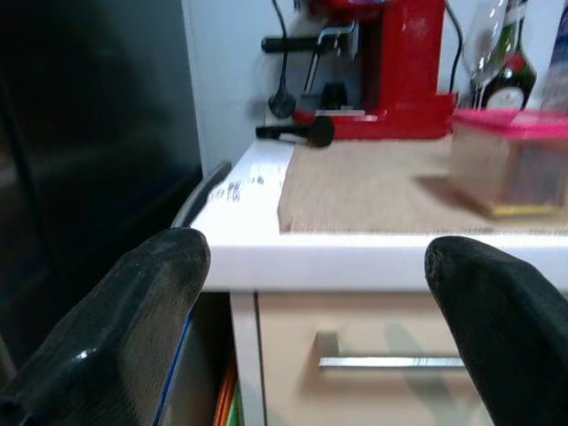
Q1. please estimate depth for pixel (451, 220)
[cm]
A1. Pixel (451, 220) sits about 25.3 cm away.

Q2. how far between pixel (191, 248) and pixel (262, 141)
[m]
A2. About 0.496 m, straight-line.

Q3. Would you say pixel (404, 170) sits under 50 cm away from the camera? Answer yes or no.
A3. Yes.

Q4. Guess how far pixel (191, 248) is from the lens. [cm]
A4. About 9.0 cm from the camera.

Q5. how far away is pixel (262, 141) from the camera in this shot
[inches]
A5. It's 22.4 in away.

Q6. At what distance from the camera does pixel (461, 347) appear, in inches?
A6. 3.4 in, roughly.

